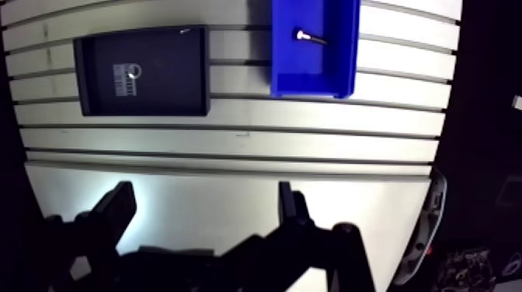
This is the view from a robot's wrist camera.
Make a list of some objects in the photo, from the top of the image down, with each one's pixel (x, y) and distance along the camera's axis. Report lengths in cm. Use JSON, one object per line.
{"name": "black bolt", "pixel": [301, 35], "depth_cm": 36.7}
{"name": "blue plastic bin", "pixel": [299, 67], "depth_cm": 40.2}
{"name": "black plastic tray", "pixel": [161, 71], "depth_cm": 40.5}
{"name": "small metal ring", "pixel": [133, 71], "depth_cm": 40.4}

